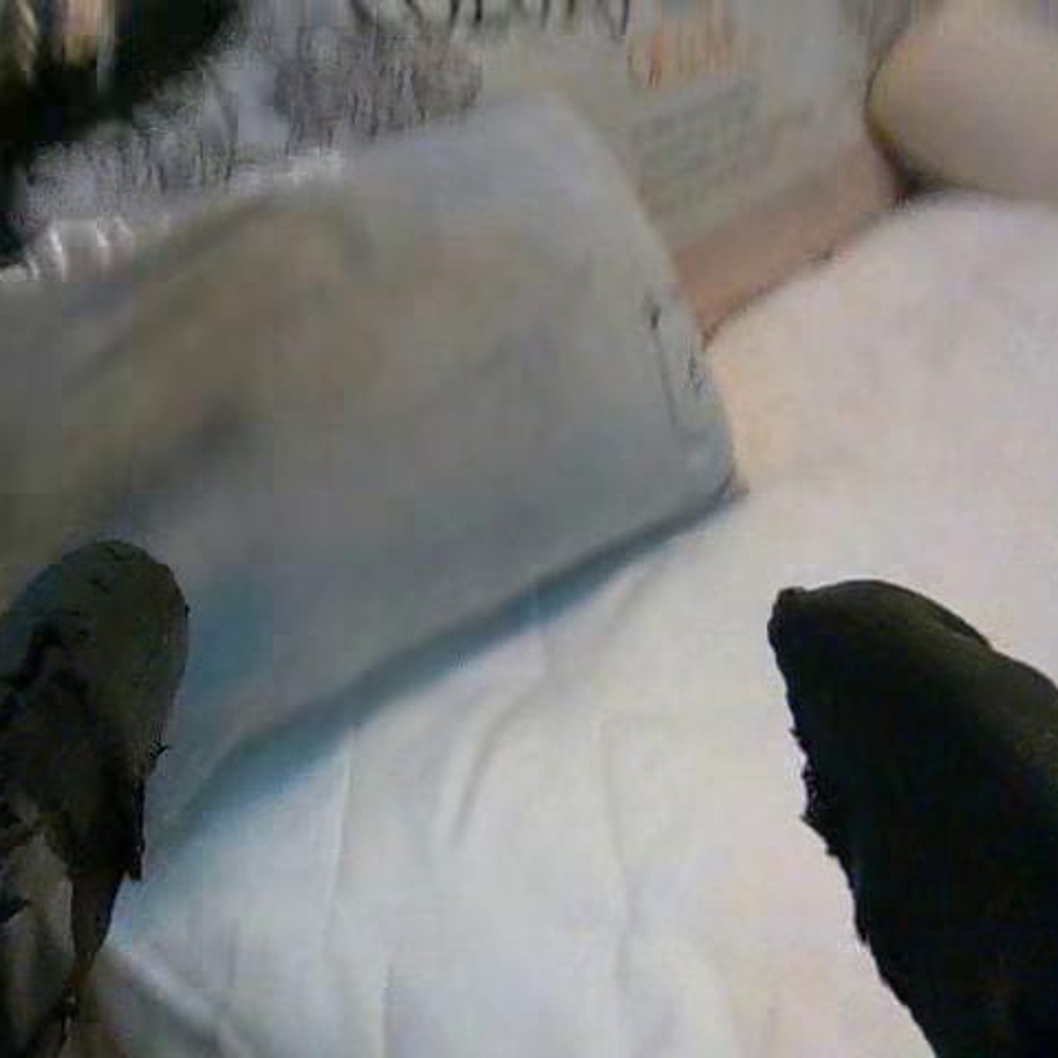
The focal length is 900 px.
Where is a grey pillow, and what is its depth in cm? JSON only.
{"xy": [393, 391], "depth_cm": 35.9}
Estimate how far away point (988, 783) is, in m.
0.068
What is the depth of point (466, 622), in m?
0.414
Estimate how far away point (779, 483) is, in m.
0.513
